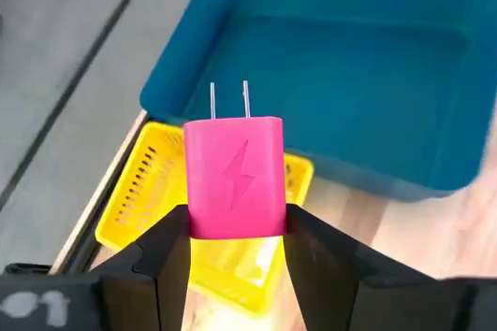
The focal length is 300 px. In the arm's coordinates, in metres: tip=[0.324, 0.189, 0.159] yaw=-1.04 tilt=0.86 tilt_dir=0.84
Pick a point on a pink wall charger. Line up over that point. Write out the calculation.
Pink wall charger: at (233, 173)
Spot straight below the gripper: (240, 219)
Offset right in the image ≈ 0.003 m
Offset up in the image ≈ 0.010 m
Image right, in the arm's axes = (cos(yaw), sin(yaw)) = (cos(-1.04), sin(-1.04)) = (0.506, -0.862)
Image up, in the arm's axes = (-sin(yaw), cos(yaw)) = (0.862, 0.506)
Move = offset right × image right + offset up × image up = 0.003 × (0.506, -0.862) + 0.010 × (0.862, 0.506) = (0.010, 0.002) m
Goal = tip + move = (0.324, 0.189) + (0.010, 0.002) = (0.334, 0.191) m
Length of the move = √(0.010² + 0.002²) = 0.010 m
Already lined up (within 0.02 m)? 0.010 < 0.02, so yes
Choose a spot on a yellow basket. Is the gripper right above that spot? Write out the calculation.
Yellow basket: at (145, 206)
Spot straight below the gripper: (240, 219)
Offset right in the image ≈ -0.126 m
Offset up in the image ≈ 0.062 m
Image right, in the arm's axes = (cos(yaw), sin(yaw)) = (cos(-1.04), sin(-1.04)) = (0.506, -0.862)
Image up, in the arm's axes = (-sin(yaw), cos(yaw)) = (0.862, 0.506)
Move = offset right × image right + offset up × image up = -0.126 × (0.506, -0.862) + 0.062 × (0.862, 0.506) = (-0.010, 0.140) m
Goal = tip + move = (0.324, 0.189) + (-0.010, 0.140) = (0.314, 0.329) m
Length of the move = √((-0.010)² + 0.140²) = 0.140 m
Lined up (within 0.02 m)? 0.140 ≥ 0.02, so no
